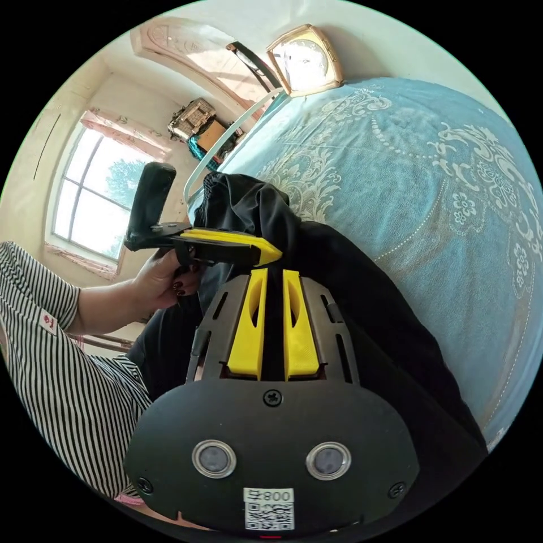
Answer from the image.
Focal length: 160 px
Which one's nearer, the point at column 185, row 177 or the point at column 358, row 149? The point at column 358, row 149
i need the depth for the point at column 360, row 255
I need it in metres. 0.161m
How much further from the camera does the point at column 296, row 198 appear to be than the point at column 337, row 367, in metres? 0.236m
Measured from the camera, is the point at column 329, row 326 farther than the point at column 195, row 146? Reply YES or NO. NO
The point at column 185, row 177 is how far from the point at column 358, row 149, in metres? 3.353m
